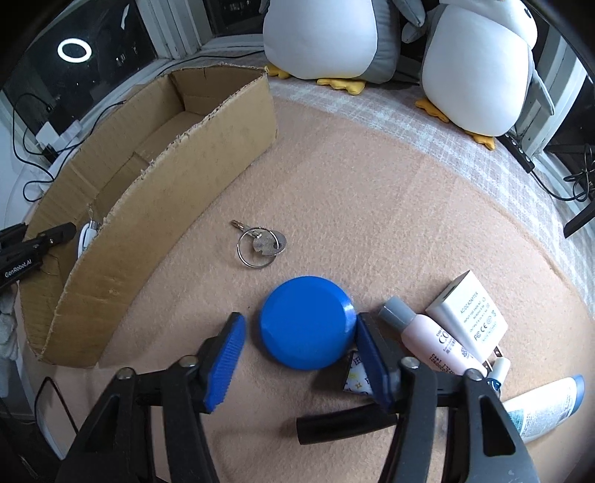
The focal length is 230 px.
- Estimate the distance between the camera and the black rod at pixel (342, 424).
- 92mm
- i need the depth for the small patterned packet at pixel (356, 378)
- 103mm
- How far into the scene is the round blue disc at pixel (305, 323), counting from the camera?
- 110mm
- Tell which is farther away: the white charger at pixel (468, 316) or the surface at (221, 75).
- the surface at (221, 75)
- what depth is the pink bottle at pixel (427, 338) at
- 95mm
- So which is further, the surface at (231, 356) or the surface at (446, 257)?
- the surface at (446, 257)
